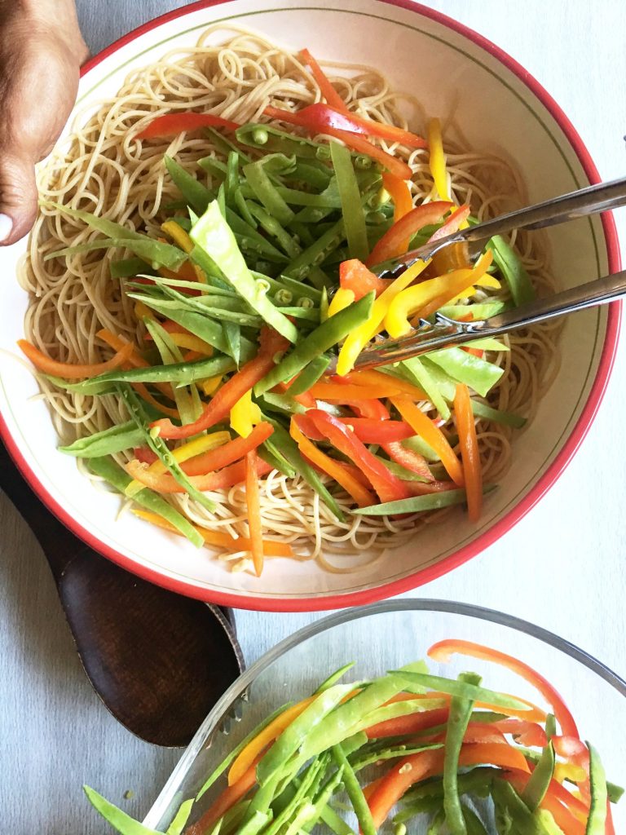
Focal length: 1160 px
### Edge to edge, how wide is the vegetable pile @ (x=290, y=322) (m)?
0.23

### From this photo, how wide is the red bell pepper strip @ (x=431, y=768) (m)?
0.01

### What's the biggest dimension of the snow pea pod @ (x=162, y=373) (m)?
0.08

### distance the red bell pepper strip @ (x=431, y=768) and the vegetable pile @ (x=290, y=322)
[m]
0.23

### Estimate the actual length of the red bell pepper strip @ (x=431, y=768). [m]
0.08

